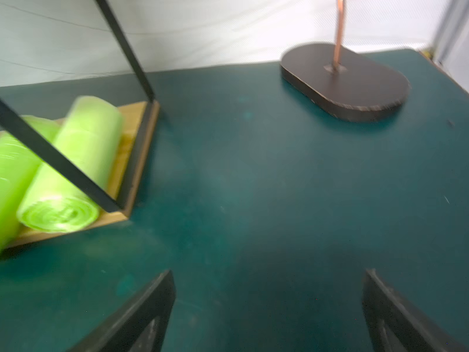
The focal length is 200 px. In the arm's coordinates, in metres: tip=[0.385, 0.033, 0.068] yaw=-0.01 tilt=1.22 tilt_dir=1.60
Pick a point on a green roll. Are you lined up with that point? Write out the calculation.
Green roll: pixel (55, 207)
Going straight down, the gripper lands at: (275, 313)
Offset right in the image: about -0.180 m
Offset up in the image: about 0.063 m
Image right, in the arm's axes = (cos(yaw), sin(yaw)) = (cos(-0.01), sin(-0.01)) = (1.000, -0.010)
Image up, in the arm's axes = (-sin(yaw), cos(yaw)) = (0.010, 1.000)
Move = offset right * image right + offset up * image up = -0.180 * (1.000, -0.010) + 0.063 * (0.010, 1.000) = (-0.179, 0.065) m
New position = tip + move = (0.385, 0.033) + (-0.179, 0.065) = (0.206, 0.098) m
Distance to move = sqrt((-0.179)^2 + 0.065^2) = 0.190 m
Lined up (within 0.02 m)? 0.190 >= 0.02, so no
